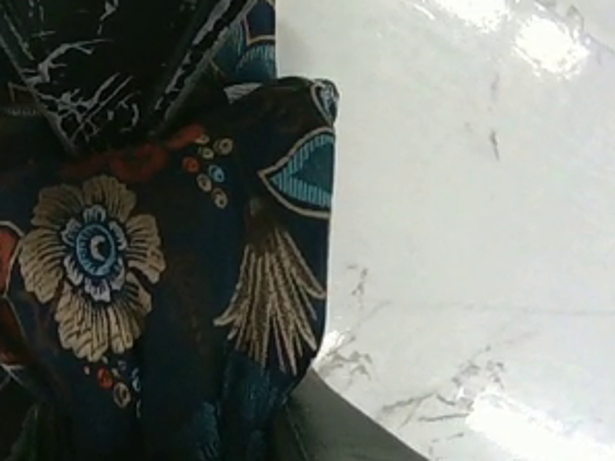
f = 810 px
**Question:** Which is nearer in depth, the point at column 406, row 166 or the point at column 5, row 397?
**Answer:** The point at column 5, row 397

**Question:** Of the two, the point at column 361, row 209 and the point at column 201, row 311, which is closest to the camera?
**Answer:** The point at column 201, row 311

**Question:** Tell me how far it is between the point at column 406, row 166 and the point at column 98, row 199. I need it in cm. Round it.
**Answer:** Roughly 8cm

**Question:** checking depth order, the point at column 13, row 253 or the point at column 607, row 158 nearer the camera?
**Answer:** The point at column 13, row 253

